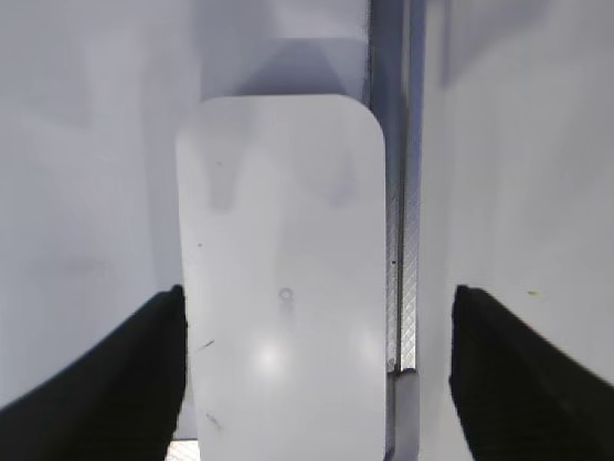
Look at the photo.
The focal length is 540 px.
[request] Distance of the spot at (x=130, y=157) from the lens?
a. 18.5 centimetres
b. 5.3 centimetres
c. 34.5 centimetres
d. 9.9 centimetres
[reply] a
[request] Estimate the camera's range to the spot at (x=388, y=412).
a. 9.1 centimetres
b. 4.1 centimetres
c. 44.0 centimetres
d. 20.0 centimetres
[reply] d
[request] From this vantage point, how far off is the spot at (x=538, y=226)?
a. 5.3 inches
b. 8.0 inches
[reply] b
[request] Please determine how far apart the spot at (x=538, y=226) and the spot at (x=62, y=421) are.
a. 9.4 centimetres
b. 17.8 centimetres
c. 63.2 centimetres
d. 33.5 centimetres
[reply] b
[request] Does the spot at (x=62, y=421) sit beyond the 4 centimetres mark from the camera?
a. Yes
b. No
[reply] a
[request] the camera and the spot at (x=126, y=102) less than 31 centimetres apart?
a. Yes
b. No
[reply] a
